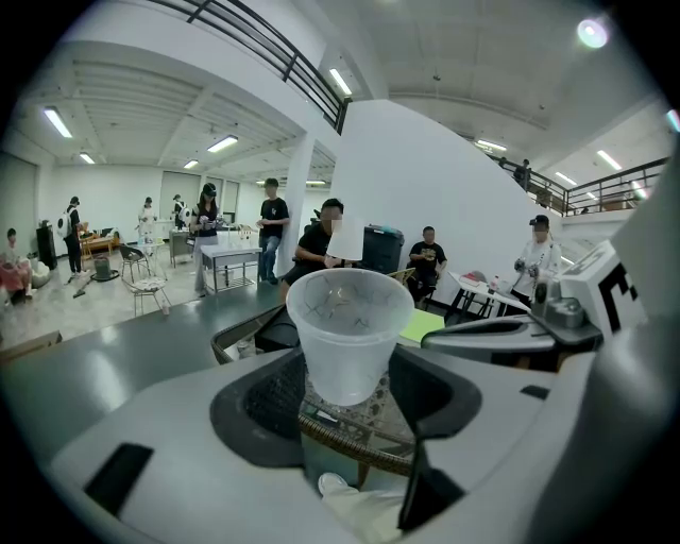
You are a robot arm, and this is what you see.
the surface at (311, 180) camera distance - 4.6 meters
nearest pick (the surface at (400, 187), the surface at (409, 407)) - the surface at (409, 407)
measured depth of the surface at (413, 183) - 2.3 meters
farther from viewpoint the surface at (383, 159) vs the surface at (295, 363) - the surface at (383, 159)
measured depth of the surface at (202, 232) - 1.7 meters
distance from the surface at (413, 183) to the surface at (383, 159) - 0.7 meters
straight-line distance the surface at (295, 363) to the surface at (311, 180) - 5.4 meters
